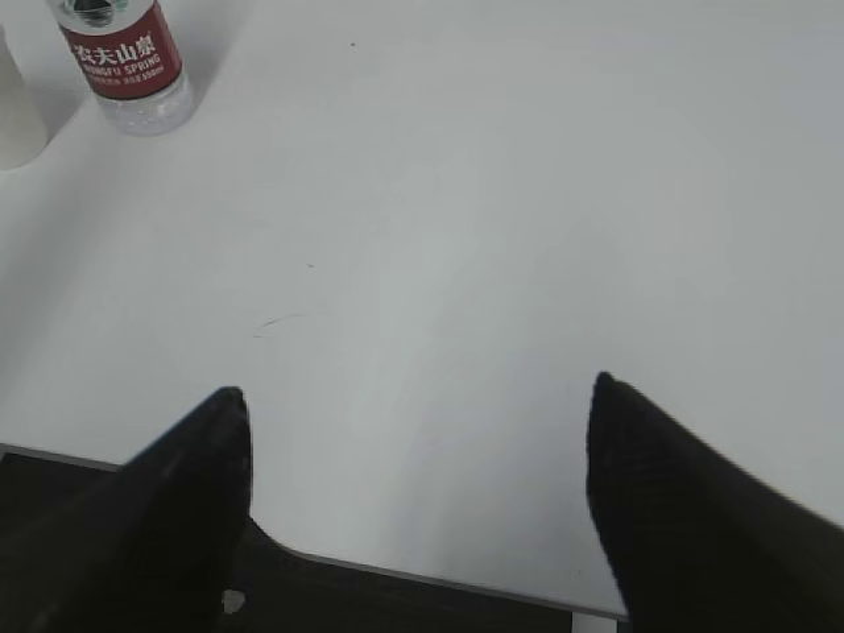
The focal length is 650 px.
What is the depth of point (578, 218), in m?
0.427
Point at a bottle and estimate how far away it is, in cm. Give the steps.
Pixel: (125, 60)
Opposite edges: (84, 76), (171, 36)
Span in pixels = √((171 - 84)² + (76 - 36)²) = 96 px
Real span ≈ 6.2 cm
Distance = focal length · real span / span in pixels = 650 · 6.2 / 96 = 42.0 cm
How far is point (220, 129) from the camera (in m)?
0.475
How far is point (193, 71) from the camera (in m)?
0.514
